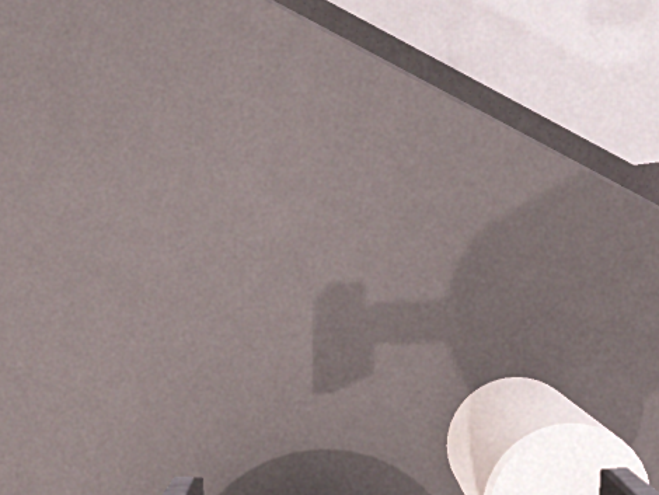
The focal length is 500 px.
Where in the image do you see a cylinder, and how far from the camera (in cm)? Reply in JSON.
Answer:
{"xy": [532, 450], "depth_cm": 14.4}

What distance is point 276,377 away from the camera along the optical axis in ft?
0.599

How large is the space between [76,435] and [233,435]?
0.187 ft

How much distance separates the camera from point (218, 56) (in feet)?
0.564

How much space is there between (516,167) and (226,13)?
0.379ft

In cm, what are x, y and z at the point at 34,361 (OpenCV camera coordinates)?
(-10.6, 4.1, 17.9)

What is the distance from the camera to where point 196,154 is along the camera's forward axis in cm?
17.5

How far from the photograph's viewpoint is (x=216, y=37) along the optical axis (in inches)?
6.75

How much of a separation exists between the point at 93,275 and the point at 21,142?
5.2 cm

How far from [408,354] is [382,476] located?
0.047 m

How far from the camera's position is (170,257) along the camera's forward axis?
0.177 m

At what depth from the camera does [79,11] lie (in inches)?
6.66

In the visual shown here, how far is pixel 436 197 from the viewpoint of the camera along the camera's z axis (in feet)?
0.587

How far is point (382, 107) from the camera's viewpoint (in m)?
0.175

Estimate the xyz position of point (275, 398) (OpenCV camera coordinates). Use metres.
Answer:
(-0.020, 0.056, 0.183)
